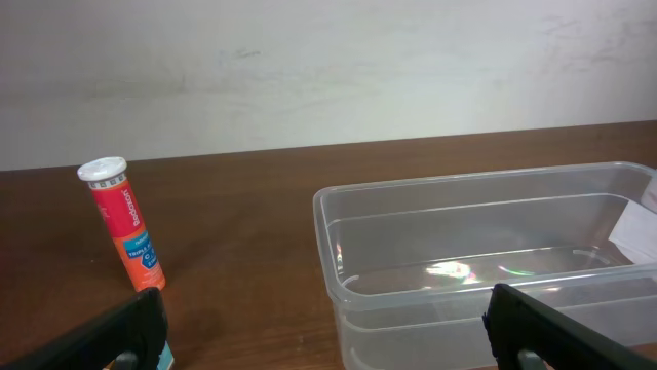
The side of the gripper that the small bottle is on is the left.
